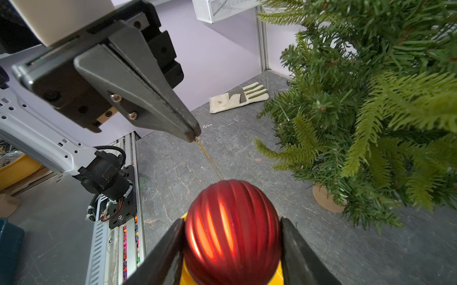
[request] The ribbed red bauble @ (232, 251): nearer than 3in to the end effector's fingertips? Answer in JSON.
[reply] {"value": true}
